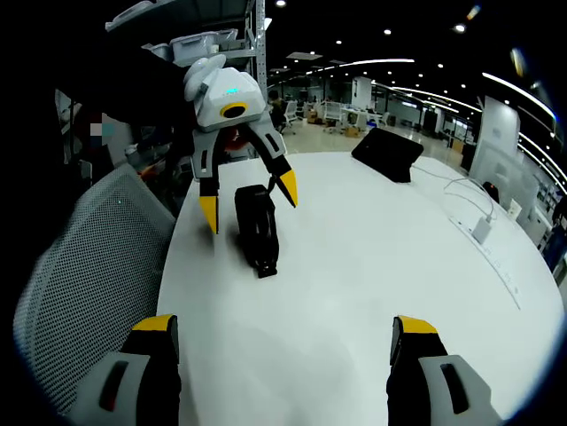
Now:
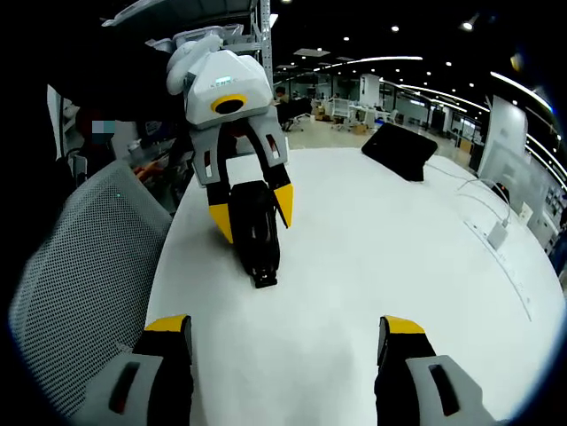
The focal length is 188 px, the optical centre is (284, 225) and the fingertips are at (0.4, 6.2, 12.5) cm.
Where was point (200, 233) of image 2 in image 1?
[204, 232]
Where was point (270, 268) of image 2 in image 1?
[271, 260]
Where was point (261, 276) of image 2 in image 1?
[264, 267]
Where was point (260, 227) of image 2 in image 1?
[262, 224]
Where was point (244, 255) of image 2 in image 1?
[247, 248]
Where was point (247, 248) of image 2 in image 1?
[250, 241]
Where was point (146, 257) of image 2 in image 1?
[152, 256]
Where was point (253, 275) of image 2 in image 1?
[256, 266]
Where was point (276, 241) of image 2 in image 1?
[276, 238]
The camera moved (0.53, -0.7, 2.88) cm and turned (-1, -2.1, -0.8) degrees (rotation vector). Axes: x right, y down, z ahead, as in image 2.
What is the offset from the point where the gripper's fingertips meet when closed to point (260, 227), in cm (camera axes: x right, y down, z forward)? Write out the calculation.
In image 1: (262, 224)
Lens distortion: small
Corrected for the turn = (262, 224) rotated by (1, 2.1, 0.8) degrees = (269, 220)
Parallax in x = 269 − 260 = 9 px, too small to triangulate
Estimated depth ≈ 18.2 cm
Right of the camera = (x − centre x) × depth / focal length = (260 − 284) × 18.2 / 188 = -2.3 cm
Down from the camera = (y − centre y) × depth / focal length = (227 − 225) × 18.2 / 188 = 0.2 cm
From the fingertips = (right, down, depth) − fingertips = (-2.3, 0.2, 18.2) − (0.4, 6.2, 12.5) = (-2.7, -6.0, 5.7) cm
Between the fingers? no
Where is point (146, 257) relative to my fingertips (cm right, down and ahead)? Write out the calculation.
In image 1: (152, 256)
Lens distortion: too large to triangulate
Estimated depth ≈ 23.3 cm
Right of the camera ≈ -21.6 cm
Down from the camera ≈ 5.0 cm
From the fingertips = (right, down, depth) − fingertips = (-21.6, 5.0, 23.3) − (0.4, 6.2, 12.5) = (-22.0, -1.2, 10.8) cm
Between the fingers? no
